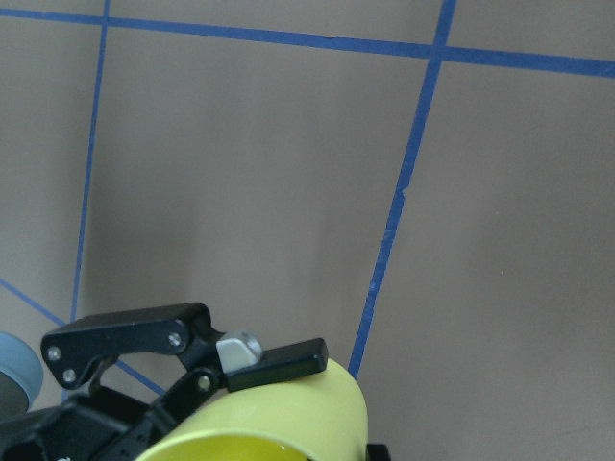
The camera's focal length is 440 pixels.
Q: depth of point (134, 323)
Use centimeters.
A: 16.6
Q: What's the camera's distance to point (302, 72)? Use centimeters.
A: 38.4
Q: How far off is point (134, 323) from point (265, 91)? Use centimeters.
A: 29.0
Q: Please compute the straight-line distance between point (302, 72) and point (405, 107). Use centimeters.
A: 10.1
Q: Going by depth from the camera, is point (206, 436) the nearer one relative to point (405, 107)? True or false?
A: true
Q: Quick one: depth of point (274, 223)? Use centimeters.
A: 41.4
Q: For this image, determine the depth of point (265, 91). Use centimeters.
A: 40.6
